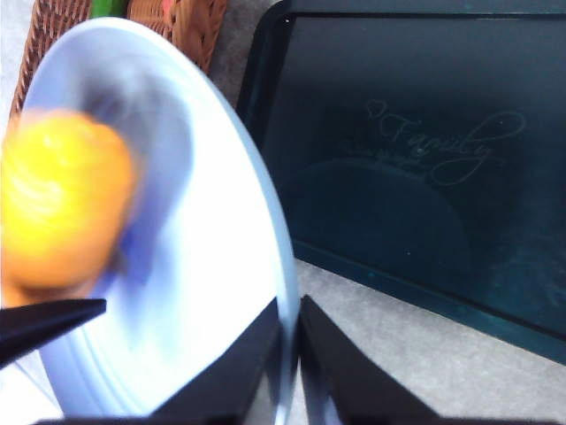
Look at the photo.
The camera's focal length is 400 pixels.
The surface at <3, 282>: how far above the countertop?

Its height is 136 mm.

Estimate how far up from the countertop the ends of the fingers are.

The tips are 115 mm up.

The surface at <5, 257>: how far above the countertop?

Its height is 138 mm.

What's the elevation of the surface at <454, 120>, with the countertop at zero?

It's 0 mm up.

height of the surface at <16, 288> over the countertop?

It's 132 mm up.

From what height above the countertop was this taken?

The camera is at 222 mm.

